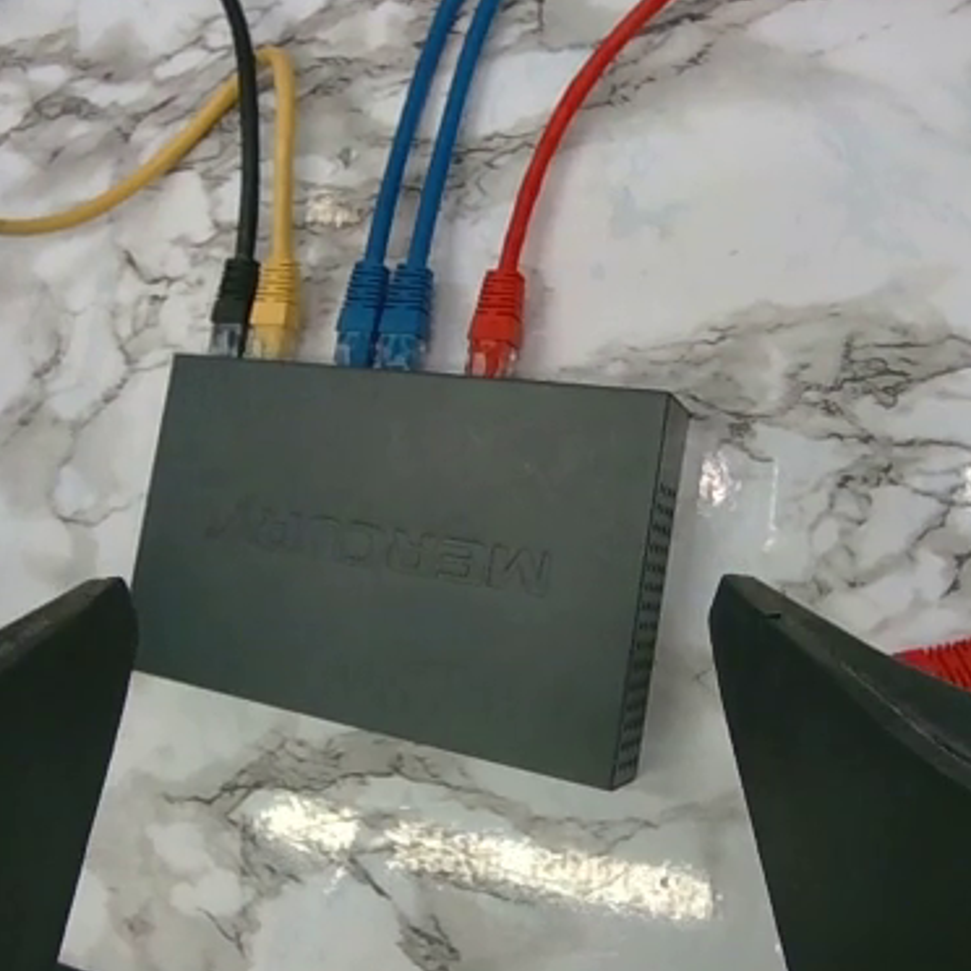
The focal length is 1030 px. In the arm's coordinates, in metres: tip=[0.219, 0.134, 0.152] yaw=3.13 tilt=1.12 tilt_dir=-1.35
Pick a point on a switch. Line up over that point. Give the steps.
Switch: at (400, 554)
Where the gripper would land: (629, 631)
Offset right in the image: about -0.061 m
Offset up in the image: about 0.022 m
Image right, in the arm's axes = (cos(yaw), sin(yaw)) = (cos(3.13), sin(3.13)) = (-1.000, 0.012)
Image up, in the arm's axes = (-sin(yaw), cos(yaw)) = (-0.012, -1.000)
Move = offset right * image right + offset up * image up = -0.061 * (-1.000, 0.012) + 0.022 * (-0.012, -1.000) = (0.061, -0.023) m
New position = tip + move = (0.219, 0.134) + (0.061, -0.023) = (0.280, 0.111) m
Length of the move = sqrt(0.061^2 + (-0.023)^2) = 0.065 m
Lined up already (within 0.02 m)? 0.065 >= 0.02, so no
